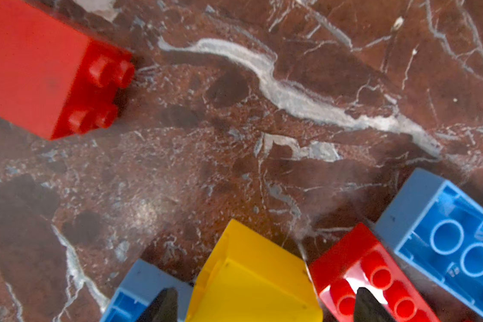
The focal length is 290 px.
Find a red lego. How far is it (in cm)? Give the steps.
Position in the image: (9, 59)
Edges: (0, 116), (50, 15)
Span in the image = √((50 - 0)² + (116 - 15)²) = 113 px
Real span ≈ 3.2 cm
Depth = focal length · real span / span in the image = 290 · 3.2 / 113 = 8.2 cm
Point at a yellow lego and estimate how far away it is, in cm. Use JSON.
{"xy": [253, 316], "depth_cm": 9.6}
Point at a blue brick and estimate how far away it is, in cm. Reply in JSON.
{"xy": [438, 230], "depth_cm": 11.4}
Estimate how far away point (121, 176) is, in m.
0.12
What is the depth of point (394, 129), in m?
0.12
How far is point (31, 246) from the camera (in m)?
0.12
